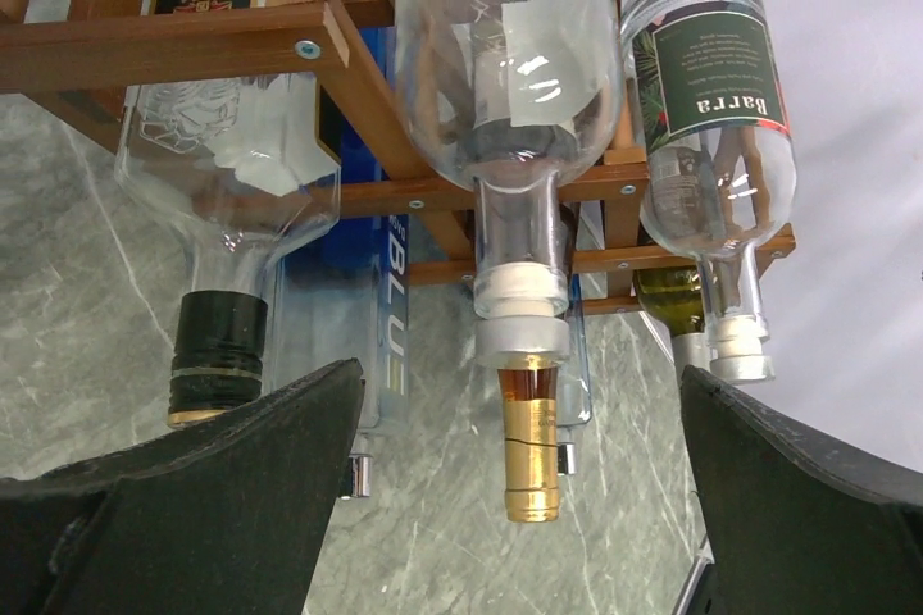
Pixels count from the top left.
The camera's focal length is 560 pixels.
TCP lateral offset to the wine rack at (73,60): Left: 14.3 cm.
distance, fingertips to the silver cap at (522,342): 3.2 cm.
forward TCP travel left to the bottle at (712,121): 18.1 cm.
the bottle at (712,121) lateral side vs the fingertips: Right.
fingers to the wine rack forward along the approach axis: 8.8 cm.
